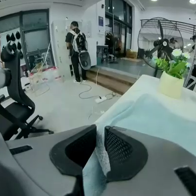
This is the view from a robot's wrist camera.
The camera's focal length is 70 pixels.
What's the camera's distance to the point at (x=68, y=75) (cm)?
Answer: The point at (x=68, y=75) is at a depth of 223.6 centimetres.
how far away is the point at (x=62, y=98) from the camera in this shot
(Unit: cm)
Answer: Relative to the camera, the point at (x=62, y=98) sits at a depth of 150.0 centimetres.
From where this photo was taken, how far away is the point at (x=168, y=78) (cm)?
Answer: The point at (x=168, y=78) has a depth from the camera of 20.2 centimetres.
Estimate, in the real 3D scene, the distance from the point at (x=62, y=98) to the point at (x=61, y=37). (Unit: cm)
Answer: The point at (x=62, y=98) and the point at (x=61, y=37) are 167.5 centimetres apart.
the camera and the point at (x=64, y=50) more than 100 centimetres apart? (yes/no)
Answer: Yes
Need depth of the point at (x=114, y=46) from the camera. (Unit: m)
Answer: The z-distance from the camera to the point at (x=114, y=46) is 3.083 metres.
